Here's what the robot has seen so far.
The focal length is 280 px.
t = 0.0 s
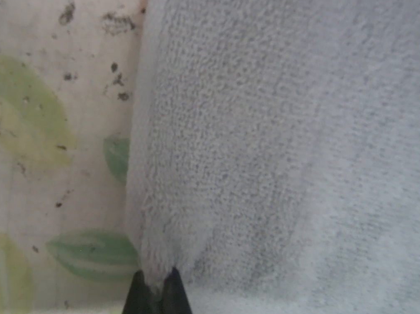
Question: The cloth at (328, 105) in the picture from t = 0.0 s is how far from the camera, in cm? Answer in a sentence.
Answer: That's 8.5cm.

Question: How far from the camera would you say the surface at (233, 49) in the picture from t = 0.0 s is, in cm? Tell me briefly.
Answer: About 7.8cm.

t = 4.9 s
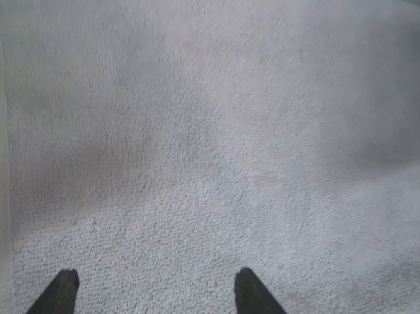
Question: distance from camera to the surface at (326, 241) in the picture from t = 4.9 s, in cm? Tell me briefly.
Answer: About 21.6cm from the camera.

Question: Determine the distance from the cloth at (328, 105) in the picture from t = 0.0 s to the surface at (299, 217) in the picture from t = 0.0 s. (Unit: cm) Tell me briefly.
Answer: About 3.5cm apart.

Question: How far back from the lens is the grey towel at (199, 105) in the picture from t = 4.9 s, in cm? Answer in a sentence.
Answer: It's about 16.6cm away.

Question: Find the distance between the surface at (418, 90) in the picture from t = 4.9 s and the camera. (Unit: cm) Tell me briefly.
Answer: Looks like 27.3cm.

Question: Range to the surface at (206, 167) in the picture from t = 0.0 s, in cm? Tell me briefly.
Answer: 8.9cm or so.

